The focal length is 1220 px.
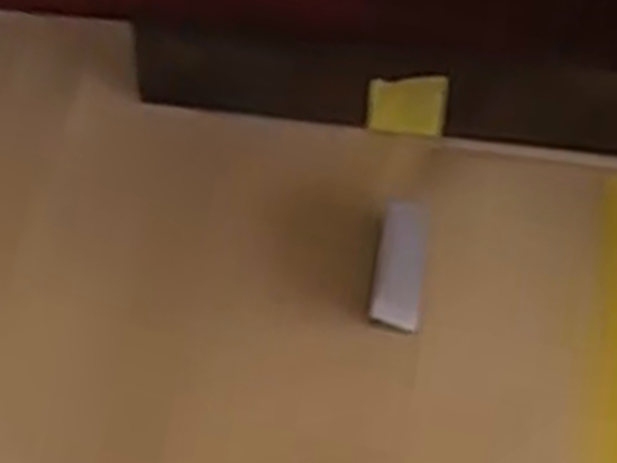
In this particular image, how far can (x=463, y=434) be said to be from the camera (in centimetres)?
30.6

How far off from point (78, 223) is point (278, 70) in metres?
0.073

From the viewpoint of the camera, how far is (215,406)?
30.5 centimetres

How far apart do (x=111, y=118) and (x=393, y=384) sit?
0.128 meters

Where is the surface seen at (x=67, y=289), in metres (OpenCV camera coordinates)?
(-0.066, 0.016, 0.329)

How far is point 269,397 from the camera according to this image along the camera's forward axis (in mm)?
308

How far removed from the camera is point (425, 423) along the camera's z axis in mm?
307

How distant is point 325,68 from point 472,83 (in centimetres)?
4.1

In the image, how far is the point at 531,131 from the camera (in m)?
0.356

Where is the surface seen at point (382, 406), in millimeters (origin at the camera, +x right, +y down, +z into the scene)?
(18, 44, 309)

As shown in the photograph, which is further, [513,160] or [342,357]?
[513,160]

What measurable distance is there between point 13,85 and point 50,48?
0.019 metres

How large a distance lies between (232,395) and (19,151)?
0.365 ft

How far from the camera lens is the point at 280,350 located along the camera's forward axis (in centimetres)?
32.0

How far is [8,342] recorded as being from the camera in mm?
313

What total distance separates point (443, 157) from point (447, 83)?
0.028 metres

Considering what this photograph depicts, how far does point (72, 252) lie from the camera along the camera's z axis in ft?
1.113

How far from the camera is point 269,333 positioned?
0.323m

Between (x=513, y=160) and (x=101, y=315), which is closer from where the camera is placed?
(x=101, y=315)

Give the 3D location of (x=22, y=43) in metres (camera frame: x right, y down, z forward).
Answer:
(-0.094, -0.062, 0.395)
